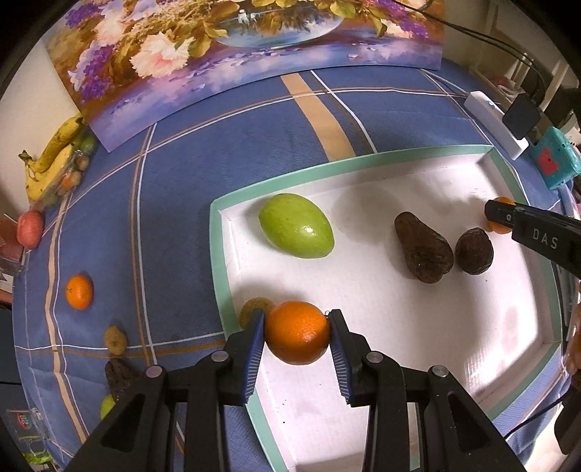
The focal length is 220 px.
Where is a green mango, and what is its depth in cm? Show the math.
Pixel: (296, 225)
Edges: (263, 204), (332, 250)
Apparent span = √((332 − 263)² + (250 − 204)²) = 83 px
Physical span ≈ 5.3 cm
Depth = focal length × physical span / apparent span = 220 × 5.3 / 83 = 14.0 cm
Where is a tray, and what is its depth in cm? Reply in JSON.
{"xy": [254, 191], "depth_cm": 15.2}
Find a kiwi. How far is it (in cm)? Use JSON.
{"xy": [115, 339], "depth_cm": 14.2}
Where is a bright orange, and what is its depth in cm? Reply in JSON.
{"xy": [297, 332], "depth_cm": 10.0}
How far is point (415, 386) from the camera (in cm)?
6.3
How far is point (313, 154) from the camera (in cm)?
18.1
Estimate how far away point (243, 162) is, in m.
0.188
